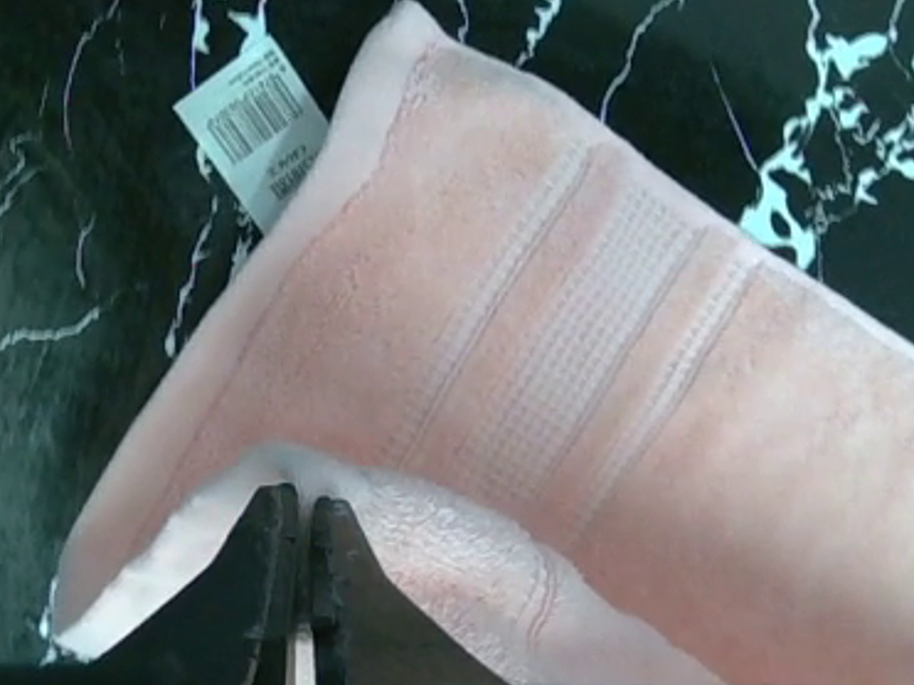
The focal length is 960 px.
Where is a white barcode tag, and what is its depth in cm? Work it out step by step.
Position in the image: (254, 117)
Edge pixels: (221, 73), (299, 178)
Size in pixels = √((299 − 221)² + (178 − 73)²) = 131 px
Real size ≈ 3.2 cm
Distance = focal length × real size / size in pixels = 960 × 3.2 / 131 = 23.5 cm
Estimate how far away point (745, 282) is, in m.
0.278
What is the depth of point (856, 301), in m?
0.286
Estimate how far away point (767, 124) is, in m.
0.265
